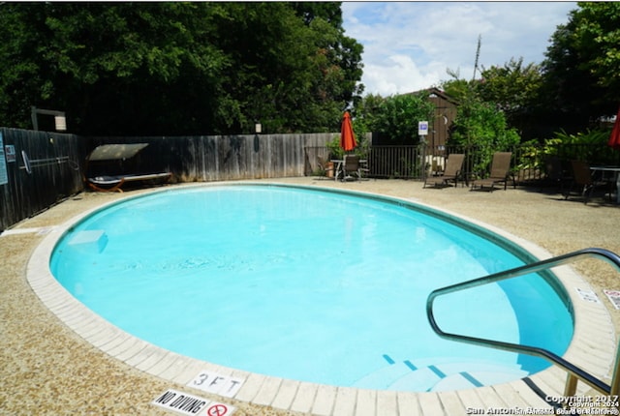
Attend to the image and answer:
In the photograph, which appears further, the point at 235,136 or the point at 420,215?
the point at 235,136

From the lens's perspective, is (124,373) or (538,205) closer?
(124,373)

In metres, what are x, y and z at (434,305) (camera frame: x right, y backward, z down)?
(1.53, -4.86, 1.20)

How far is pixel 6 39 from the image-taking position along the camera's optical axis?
14.5m

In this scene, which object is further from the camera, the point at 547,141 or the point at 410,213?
the point at 547,141

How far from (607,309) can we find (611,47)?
12686 millimetres

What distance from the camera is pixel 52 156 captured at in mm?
10211

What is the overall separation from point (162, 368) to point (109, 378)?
1.03 ft

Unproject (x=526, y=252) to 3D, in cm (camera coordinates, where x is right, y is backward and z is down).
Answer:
(286, -521, 58)

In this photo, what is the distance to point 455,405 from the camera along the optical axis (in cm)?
217

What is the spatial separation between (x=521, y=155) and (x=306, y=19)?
2701cm

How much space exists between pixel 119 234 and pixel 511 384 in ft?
26.5

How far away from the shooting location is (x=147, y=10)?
14.1 metres

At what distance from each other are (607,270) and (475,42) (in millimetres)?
33616

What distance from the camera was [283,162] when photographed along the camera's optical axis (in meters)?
17.7

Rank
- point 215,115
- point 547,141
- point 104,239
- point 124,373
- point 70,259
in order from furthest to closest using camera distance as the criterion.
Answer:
point 215,115 > point 547,141 > point 104,239 > point 70,259 > point 124,373

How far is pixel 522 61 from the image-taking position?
68.9ft

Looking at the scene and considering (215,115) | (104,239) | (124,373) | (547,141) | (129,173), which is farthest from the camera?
(215,115)

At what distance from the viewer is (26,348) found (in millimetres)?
2955

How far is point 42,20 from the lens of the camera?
13.2m

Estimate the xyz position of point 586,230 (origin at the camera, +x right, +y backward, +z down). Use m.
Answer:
(4.41, -6.29, 0.36)

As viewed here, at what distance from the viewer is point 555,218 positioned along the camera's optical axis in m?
7.30

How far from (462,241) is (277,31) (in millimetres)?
17676
